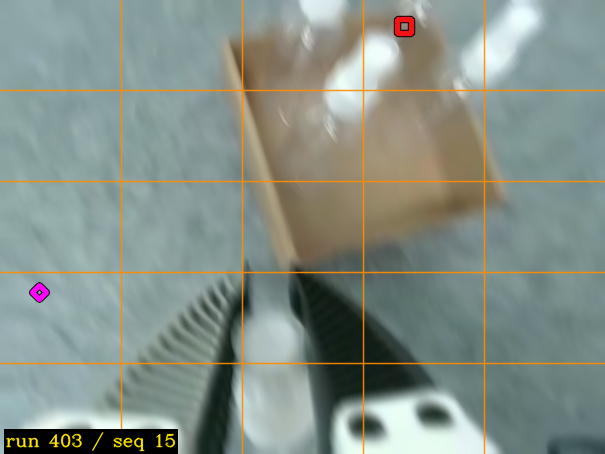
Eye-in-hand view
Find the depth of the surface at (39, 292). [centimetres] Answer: Roughly 30.1 centimeters.
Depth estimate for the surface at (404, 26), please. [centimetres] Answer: It's roughly 35.0 centimeters from the lens.
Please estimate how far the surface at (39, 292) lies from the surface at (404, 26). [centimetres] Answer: Best guess: 34.4 centimeters.
